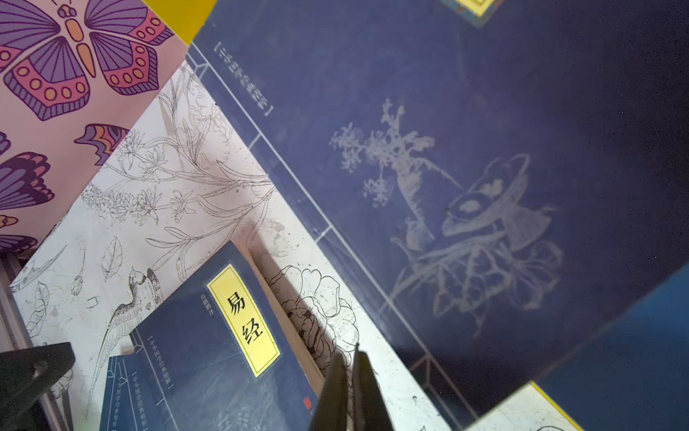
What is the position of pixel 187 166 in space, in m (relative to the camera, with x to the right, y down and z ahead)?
(-0.194, -0.057, 0.343)

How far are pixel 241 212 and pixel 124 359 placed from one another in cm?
17.1

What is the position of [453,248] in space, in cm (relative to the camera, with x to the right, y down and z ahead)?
(3.2, 0.9, 8.2)

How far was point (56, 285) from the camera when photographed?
1.185 ft

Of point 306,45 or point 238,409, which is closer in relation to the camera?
point 306,45

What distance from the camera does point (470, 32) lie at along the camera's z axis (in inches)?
3.29

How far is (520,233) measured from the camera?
0.076 m

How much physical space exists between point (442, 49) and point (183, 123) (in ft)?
1.215

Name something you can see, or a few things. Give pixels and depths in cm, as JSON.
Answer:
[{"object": "leaning navy book", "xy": [471, 163], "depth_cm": 8.2}]

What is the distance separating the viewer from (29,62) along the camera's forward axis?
1.087 feet

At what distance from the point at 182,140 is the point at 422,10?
354 millimetres

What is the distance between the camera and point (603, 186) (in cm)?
6.9

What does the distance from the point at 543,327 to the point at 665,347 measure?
0.144 ft

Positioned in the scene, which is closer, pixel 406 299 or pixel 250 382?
pixel 406 299

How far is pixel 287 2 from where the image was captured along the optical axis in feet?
0.372

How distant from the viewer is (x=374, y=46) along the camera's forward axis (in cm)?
9.6

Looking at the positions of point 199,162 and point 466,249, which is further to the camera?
point 199,162

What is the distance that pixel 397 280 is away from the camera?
0.088 meters
